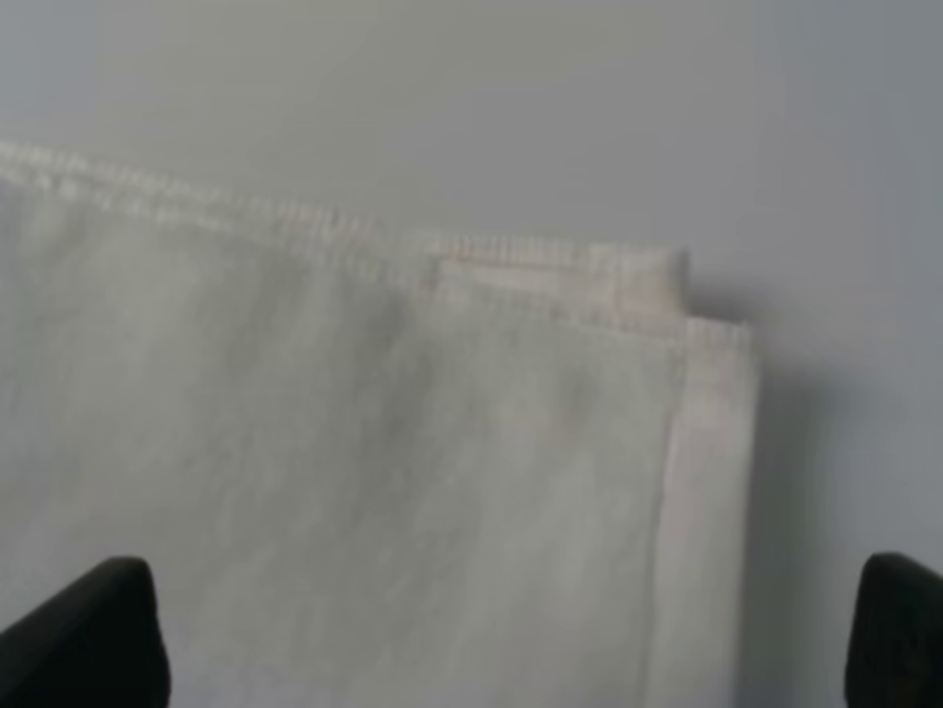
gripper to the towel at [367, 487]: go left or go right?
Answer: left
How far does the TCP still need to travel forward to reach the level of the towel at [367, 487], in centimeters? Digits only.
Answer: 8.9
